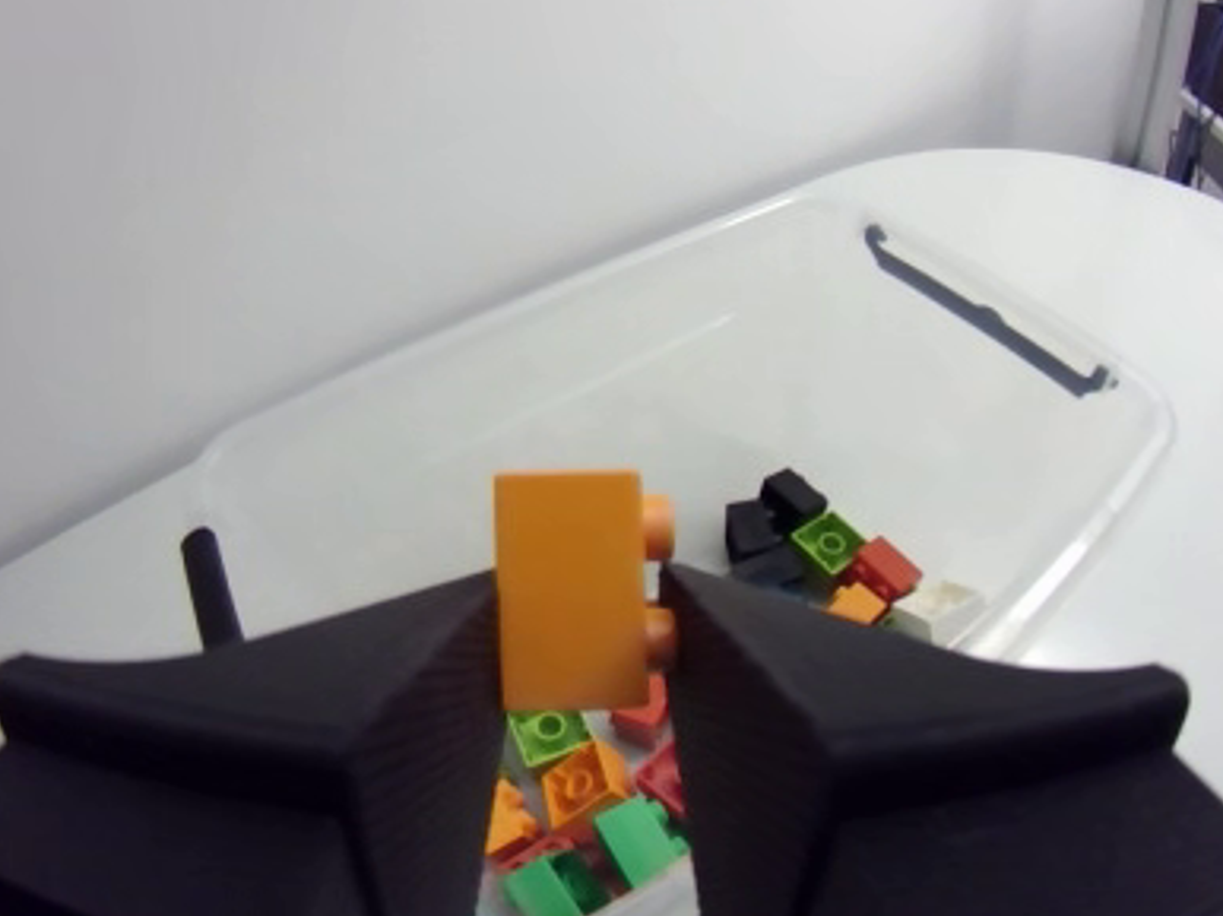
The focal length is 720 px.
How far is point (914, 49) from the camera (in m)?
0.69
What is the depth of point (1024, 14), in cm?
77.7
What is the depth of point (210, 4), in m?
0.33
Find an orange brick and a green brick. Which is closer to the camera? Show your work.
Orange brick: at (565, 511), depth ≈ 9.5 cm
Green brick: at (635, 835), depth ≈ 20.8 cm
Comparison: 9.5 < 20.8
Closer to the camera: orange brick
